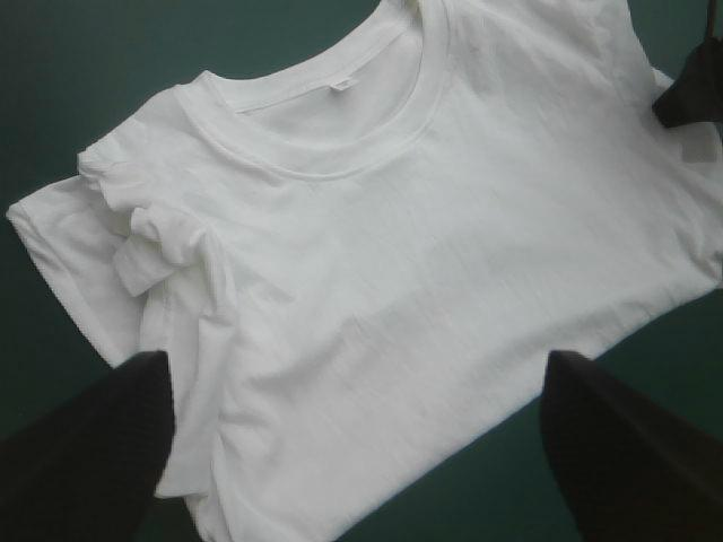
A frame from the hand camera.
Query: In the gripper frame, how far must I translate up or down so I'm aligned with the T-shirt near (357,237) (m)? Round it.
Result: down by 0.05
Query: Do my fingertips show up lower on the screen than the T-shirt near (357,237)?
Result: yes
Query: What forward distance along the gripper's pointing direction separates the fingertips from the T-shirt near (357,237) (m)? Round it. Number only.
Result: 0.24
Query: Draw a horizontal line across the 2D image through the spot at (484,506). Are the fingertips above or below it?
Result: above
